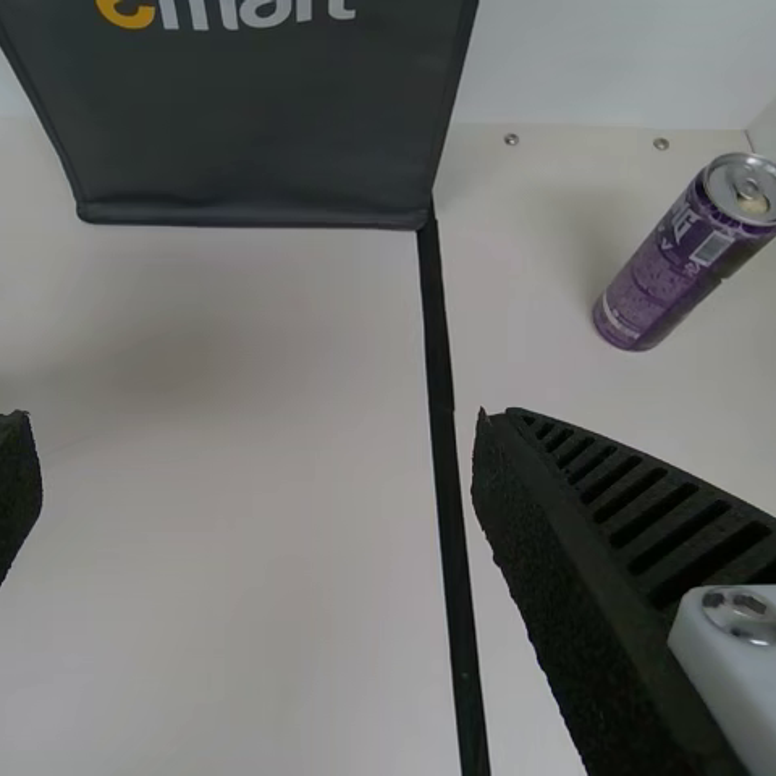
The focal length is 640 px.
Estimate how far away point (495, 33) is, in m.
0.519
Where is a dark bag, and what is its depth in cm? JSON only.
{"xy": [191, 112], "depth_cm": 44.4}
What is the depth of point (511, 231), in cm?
54.4
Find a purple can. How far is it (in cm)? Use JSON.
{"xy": [738, 206], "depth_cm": 36.8}
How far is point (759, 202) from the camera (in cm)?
36.8
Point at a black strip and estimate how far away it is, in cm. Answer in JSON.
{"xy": [432, 278], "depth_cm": 52.2}
